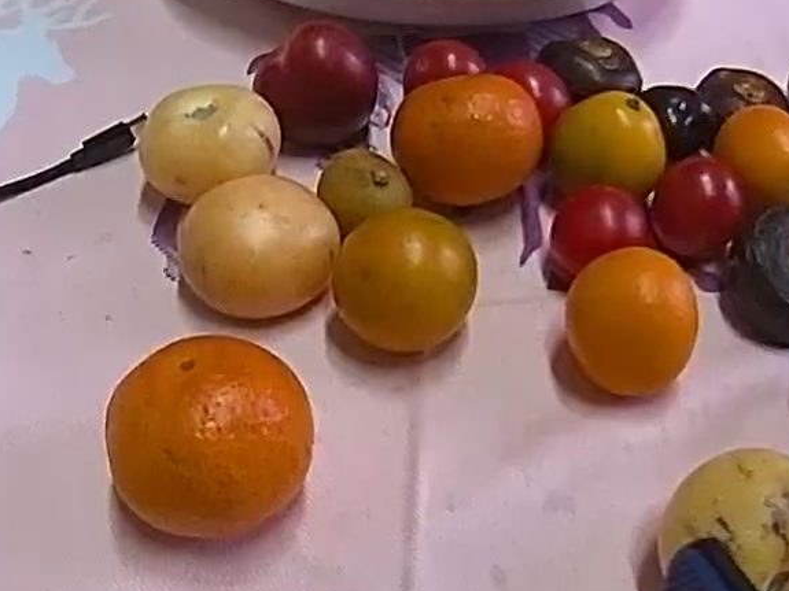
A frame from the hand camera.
Along the horizontal axis of the image, is the big orange at (x=210, y=435) left or right of the yellow fruit at (x=752, y=517)?
A: left
B: right
A
Is the width of the big orange at (x=210, y=435) smaller than 8.7 centimeters?
A: Yes
B: No
A
